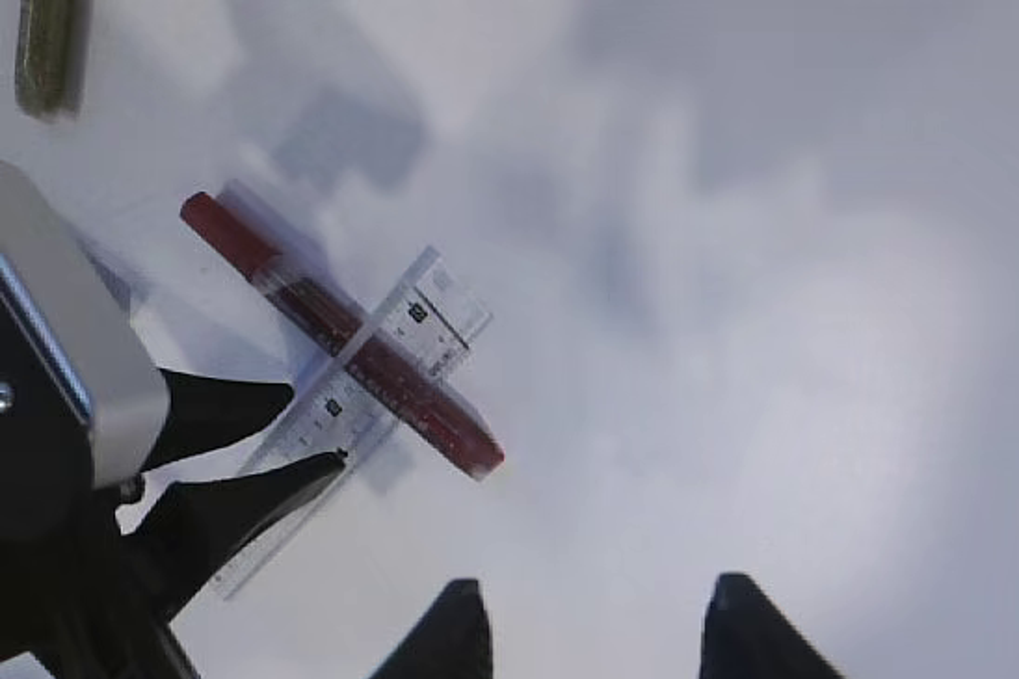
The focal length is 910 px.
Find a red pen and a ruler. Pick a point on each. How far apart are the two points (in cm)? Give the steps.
Red pen: at (283, 283), depth ≈ 29.2 cm
Ruler: at (436, 320), depth ≈ 28.9 cm
Gap across the image ≈ 5.0 cm
Depth gap = 29.2 − 28.9 = 0.3 cm
Straight-line distance = √(gap across the image² + depth gap²) = √(5.0² + 0.3²) = 5.0 cm
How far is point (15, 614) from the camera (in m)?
0.210
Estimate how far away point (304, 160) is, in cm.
28.9
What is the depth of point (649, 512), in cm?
28.5
